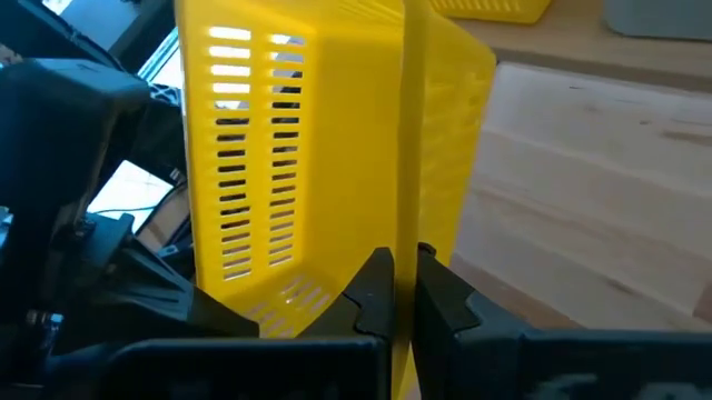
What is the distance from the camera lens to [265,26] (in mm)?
170

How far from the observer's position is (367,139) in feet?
0.635

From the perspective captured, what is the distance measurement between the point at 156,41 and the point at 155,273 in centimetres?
77.2

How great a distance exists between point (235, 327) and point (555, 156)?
0.327 m

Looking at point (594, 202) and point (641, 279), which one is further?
point (594, 202)

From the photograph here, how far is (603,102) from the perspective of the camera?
13.85 inches

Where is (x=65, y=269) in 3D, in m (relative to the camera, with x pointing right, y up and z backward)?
(-0.105, -0.025, -0.127)

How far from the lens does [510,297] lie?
31.4cm

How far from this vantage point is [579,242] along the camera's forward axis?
307 millimetres

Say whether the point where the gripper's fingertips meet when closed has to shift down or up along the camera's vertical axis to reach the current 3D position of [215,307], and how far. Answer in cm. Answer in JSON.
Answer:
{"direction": "down", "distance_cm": 3.0}

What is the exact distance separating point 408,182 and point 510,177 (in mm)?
313

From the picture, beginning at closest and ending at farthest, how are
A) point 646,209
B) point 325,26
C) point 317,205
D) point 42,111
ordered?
point 42,111 → point 325,26 → point 317,205 → point 646,209

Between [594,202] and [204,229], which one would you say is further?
[594,202]

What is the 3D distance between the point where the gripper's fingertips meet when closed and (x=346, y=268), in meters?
0.105

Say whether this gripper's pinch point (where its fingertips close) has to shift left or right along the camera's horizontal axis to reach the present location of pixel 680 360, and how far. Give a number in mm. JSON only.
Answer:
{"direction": "right", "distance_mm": 21}

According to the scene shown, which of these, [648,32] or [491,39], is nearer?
[648,32]

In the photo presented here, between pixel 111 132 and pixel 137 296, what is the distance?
66 mm

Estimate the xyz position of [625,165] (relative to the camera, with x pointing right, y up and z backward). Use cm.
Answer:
(23.4, 3.1, -31.7)

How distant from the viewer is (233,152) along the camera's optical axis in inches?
6.82

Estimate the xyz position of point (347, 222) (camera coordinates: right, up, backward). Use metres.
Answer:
(-0.008, -0.013, -0.206)

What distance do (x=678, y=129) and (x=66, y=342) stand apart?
43.7 cm

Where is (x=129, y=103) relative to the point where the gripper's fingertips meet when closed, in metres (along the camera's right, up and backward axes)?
(-0.090, 0.052, -0.014)

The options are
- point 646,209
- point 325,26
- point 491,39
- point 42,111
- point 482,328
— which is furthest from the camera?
point 646,209

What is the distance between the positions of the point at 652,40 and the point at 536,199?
0.547 feet

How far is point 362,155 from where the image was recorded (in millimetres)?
196

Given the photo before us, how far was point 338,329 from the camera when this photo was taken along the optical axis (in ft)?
0.198

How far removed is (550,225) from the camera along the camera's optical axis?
32.5 centimetres
